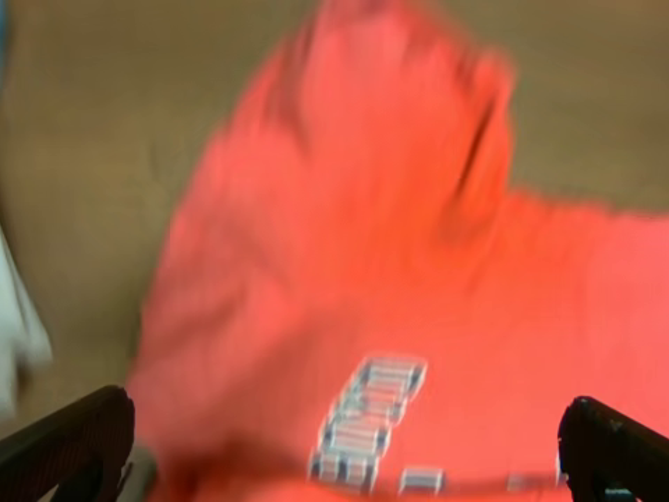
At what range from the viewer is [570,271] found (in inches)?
13.18

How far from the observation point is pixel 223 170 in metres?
0.299

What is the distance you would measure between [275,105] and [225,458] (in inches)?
9.06

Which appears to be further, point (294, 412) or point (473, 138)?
point (473, 138)

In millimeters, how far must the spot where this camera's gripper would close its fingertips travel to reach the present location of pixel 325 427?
212

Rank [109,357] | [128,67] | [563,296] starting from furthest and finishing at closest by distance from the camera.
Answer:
[563,296] > [128,67] > [109,357]

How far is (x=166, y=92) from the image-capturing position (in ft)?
0.980

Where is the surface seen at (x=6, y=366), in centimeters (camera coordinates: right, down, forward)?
(-17.4, 6.1, 24.5)

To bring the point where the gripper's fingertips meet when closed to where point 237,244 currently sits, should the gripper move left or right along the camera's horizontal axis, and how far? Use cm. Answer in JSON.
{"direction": "left", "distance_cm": 6.5}

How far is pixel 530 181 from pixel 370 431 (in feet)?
0.707

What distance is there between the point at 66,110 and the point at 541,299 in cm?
34.6

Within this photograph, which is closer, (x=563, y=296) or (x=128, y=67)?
(x=128, y=67)

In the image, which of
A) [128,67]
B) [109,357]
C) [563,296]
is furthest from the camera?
[563,296]

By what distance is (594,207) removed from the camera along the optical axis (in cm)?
34.4

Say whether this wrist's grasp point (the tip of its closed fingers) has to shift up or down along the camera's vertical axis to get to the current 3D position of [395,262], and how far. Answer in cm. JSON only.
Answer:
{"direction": "up", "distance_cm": 2.6}

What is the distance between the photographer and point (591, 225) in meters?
0.342

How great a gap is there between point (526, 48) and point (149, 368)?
357 millimetres

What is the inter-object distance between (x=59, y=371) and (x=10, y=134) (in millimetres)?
146

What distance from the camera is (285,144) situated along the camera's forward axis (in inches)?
12.12

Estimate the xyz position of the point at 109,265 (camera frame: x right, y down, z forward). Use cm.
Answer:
(-13.8, 0.9, 28.1)

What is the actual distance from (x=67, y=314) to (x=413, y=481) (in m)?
0.242

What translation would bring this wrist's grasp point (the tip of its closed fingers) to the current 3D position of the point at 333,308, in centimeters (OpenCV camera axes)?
(-0.3, 0.4, 20.6)

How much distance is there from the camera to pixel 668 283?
0.348 metres

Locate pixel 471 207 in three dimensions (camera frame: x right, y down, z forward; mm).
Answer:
(100, -32, 326)

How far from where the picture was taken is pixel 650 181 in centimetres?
35.6

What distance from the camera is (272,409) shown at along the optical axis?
288 mm
